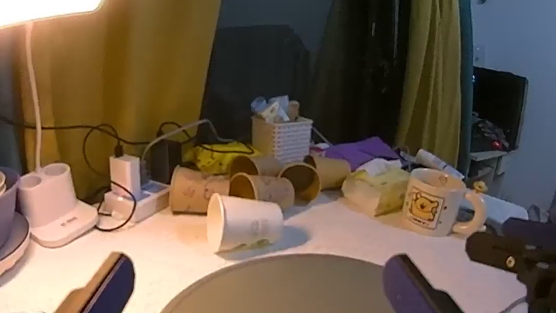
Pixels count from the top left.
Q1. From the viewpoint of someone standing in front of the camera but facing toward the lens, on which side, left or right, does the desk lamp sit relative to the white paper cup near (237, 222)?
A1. right

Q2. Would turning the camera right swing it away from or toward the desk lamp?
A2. away from

